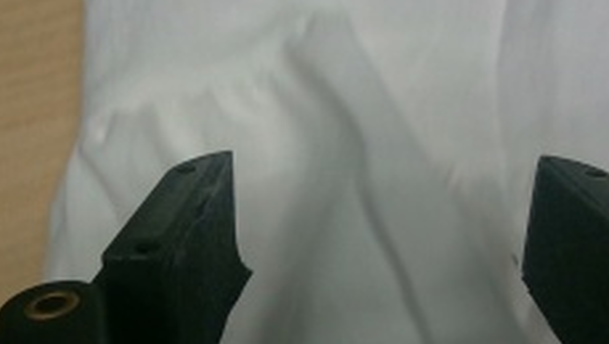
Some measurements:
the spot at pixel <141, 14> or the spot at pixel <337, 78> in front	The spot at pixel <337, 78>.
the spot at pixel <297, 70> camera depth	157 mm.
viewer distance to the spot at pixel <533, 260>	96 mm.
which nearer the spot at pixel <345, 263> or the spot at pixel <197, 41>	The spot at pixel <345, 263>.
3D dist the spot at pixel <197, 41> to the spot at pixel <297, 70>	34 mm.
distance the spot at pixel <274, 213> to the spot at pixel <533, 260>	58 mm.
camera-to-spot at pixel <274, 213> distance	131 mm.
